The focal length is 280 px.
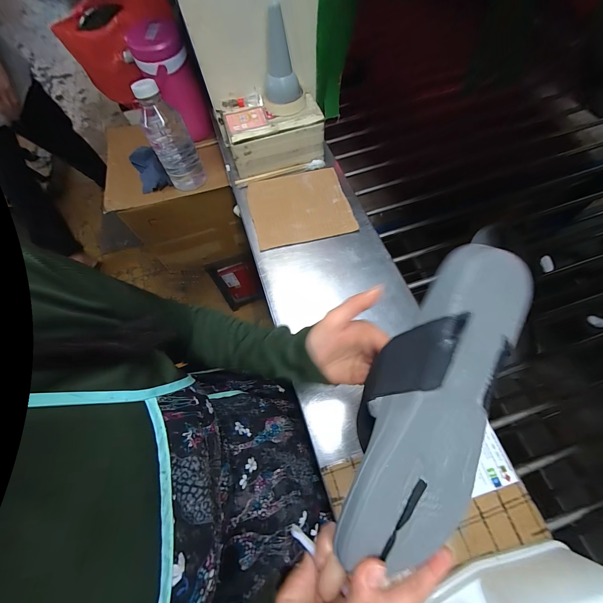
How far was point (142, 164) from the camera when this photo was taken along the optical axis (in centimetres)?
75.8

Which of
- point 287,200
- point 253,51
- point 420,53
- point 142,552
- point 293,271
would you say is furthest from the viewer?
point 420,53

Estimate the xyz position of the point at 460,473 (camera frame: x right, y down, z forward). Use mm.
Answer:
(119, 129, 210)

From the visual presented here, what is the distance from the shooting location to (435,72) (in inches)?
29.31

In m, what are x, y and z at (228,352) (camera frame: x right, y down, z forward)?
(-0.090, 0.063, 0.346)

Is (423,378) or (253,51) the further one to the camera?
(253,51)

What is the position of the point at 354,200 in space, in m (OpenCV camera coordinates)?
(0.106, -0.203, 0.562)

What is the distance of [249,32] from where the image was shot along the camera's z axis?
58.1 centimetres

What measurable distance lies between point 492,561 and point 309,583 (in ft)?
0.769

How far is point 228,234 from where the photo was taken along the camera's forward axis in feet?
2.898

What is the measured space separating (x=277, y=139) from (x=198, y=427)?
525 mm

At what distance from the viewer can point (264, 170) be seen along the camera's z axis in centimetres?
59.6

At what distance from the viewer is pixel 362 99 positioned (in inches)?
30.69

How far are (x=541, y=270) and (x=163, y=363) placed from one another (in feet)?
2.414

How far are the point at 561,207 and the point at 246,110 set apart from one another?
2.265 ft

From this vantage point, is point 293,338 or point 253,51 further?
point 253,51

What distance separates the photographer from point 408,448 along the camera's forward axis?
195 mm

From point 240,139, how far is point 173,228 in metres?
0.377

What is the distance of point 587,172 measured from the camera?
0.627 metres

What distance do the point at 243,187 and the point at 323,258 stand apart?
0.251m

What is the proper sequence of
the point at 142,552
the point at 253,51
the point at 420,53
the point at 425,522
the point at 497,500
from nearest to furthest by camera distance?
the point at 142,552, the point at 425,522, the point at 497,500, the point at 253,51, the point at 420,53

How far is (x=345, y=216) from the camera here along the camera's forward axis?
1.773ft

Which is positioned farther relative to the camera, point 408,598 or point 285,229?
point 285,229
